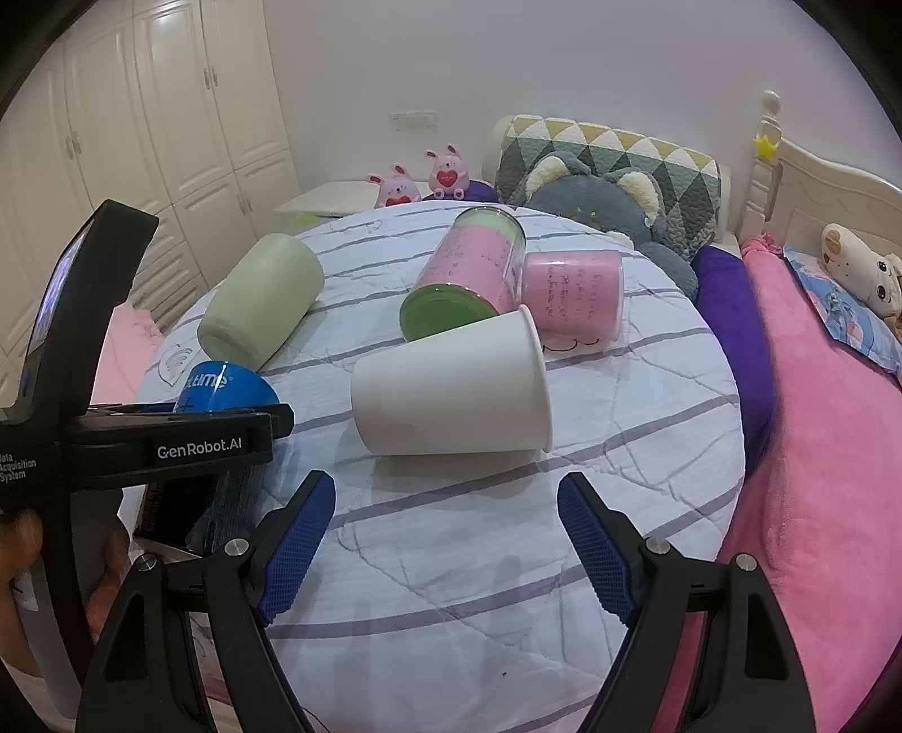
1. Suppose the image were accidentally flipped horizontally. Would the pink cup at pixel (571,294) then show up to the right or left of the plush toy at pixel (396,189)?
left
2. A time-of-flight sensor at the camera times light round trips. Which gives the shorter round trip: the pink cup at pixel (571,294) or the plush toy?
the pink cup
3. Working up from the photo's lower edge, would the white paper cup at pixel (468,388) be met later than the plush toy?
no
4. If the plush toy and the white paper cup at pixel (468,388) were lined up directly in front of the lens without changing how far each is from it, which would stay fully visible, the plush toy or the white paper cup at pixel (468,388)?
the white paper cup
5. After swapping the pink cup at pixel (571,294) with the plush toy, is the plush toy on the left or right side of the pink cup at pixel (571,294), as seen by the camera?
right
